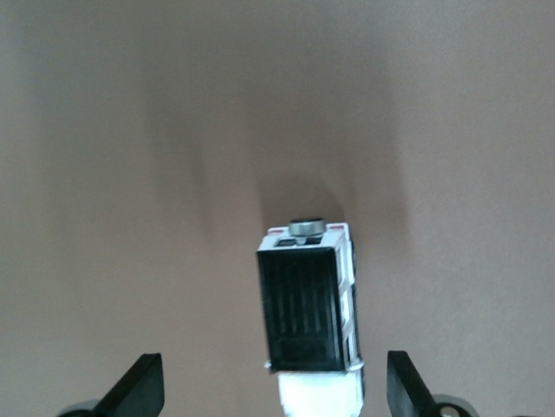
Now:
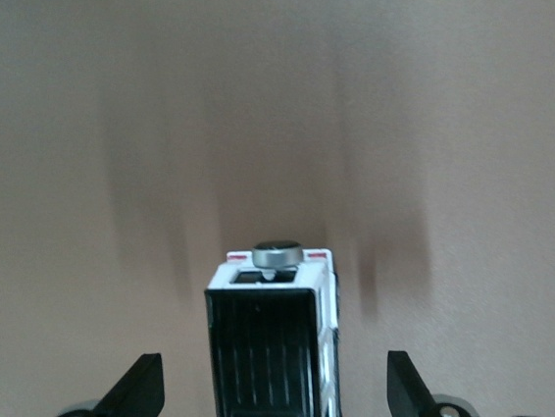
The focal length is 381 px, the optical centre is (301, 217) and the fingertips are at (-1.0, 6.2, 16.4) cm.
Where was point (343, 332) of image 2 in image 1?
[359, 287]
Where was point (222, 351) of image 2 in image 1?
[269, 294]
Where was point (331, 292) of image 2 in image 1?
[348, 255]
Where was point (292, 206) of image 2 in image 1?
[316, 191]
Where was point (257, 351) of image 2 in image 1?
[295, 294]
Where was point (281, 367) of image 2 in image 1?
[313, 305]
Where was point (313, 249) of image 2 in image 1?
[333, 223]
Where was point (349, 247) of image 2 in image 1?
[361, 221]
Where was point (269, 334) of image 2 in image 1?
[303, 281]
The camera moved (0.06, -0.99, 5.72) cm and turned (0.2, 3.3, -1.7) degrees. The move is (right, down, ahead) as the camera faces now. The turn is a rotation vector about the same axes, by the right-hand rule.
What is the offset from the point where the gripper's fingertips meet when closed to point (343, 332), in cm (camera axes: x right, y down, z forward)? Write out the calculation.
Same point in image 1: (359, 287)
Lens distortion: small
Corrected for the turn = (359, 287) rotated by (-0.2, -3.3, 1.7) degrees = (335, 289)
Parallax in y = 289 - 332 = -43 px
Pixels from centre = 289 - 217 = 72 px
Depth = (focal length * move down - pixels from centre * move ahead) / parallax = (381 * (-0.99) - 72 * 5.72) / (-43) = (-377.19 - 411.84) / (-43) = -789.03 / (-43) = 18.3 cm
Right of the camera = (x - centre x) * depth / focal length = (343 - 301) * 18.3 / 381 = 2.0 cm
Down from the camera = (y - centre y) * depth / focal length = (332 - 217) * 18.3 / 381 = 5.5 cm
Offset = (right, down, depth) - fingertips = (2.0, 5.5, 18.3) - (-1.0, 6.2, 16.4) = (3.0, -0.7, 1.9) cm
Between the fingers? no
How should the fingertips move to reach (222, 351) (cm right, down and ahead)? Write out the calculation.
Same point in image 1: (269, 294)
Lens distortion: small
Corrected for the turn = (269, 294) rotated by (-0.2, -3.3, 1.7) degrees = (244, 295)
Parallax in y = 295 - 351 = -56 px
Pixels from centre = 295 - 217 = 78 px
Depth = (focal length * move down - pixels from centre * move ahead) / parallax = (381 * (-0.99) - 78 * 5.72) / (-56) = (-377.19 - 446.16) / (-56) = -823.35 / (-56) = 14.7 cm
Right of the camera = (x - centre x) * depth / focal length = (222 - 301) * 14.7 / 381 = -3.0 cm
Down from the camera = (y - centre y) * depth / focal length = (351 - 217) * 14.7 / 381 = 5.2 cm
Offset = (right, down, depth) - fingertips = (-3.0, 5.2, 14.7) - (-1.0, 6.2, 16.4) = (-2.0, -1.0, -1.7) cm
Between the fingers? maybe
